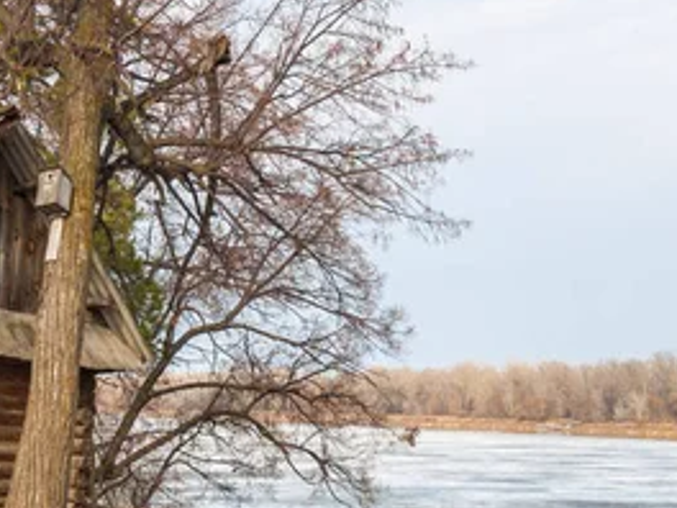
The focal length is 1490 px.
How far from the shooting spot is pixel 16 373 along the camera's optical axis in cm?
1636

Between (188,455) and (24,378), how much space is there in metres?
4.80

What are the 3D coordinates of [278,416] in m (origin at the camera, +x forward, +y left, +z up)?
(20.49, 0.83, -2.24)

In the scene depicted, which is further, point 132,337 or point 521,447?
point 521,447

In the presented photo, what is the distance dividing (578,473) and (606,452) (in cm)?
1587

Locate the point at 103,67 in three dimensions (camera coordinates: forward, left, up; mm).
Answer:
(12776, 2037, 1618)

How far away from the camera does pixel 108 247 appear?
65.4ft

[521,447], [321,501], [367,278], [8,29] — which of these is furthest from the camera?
[521,447]

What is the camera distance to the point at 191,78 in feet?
44.9

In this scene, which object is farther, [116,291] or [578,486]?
[578,486]

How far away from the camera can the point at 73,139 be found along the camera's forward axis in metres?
13.0

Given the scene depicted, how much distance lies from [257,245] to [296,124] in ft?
13.5

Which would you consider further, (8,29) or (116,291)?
(116,291)

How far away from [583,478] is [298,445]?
27739 millimetres

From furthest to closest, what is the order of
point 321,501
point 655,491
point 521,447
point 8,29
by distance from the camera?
1. point 521,447
2. point 655,491
3. point 321,501
4. point 8,29

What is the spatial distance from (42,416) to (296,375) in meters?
7.71

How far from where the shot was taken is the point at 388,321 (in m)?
19.4

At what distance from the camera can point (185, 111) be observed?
1646cm

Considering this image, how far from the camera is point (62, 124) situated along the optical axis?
43.2 feet

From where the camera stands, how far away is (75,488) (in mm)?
16929

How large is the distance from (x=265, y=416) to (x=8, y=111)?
6881 millimetres

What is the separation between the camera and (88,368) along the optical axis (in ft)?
53.5

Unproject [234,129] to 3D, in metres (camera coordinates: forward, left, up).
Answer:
(15.02, 1.05, 1.26)
